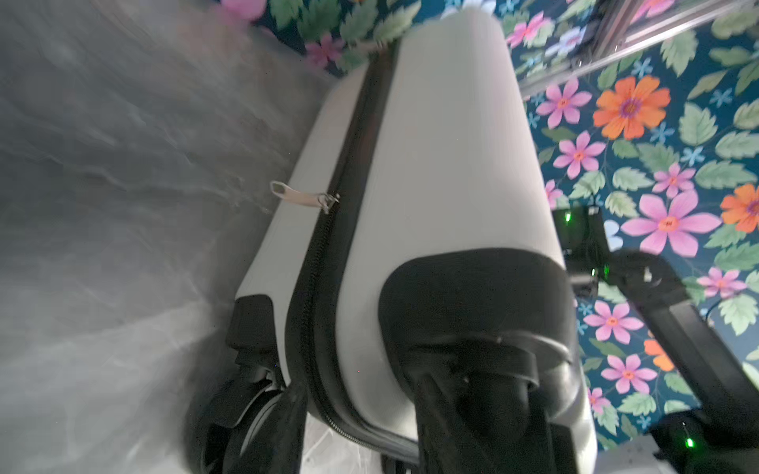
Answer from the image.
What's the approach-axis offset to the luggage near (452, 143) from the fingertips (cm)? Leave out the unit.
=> 8.4
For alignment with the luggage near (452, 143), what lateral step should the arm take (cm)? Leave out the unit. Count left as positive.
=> -4.7
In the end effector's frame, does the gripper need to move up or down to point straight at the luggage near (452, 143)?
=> up
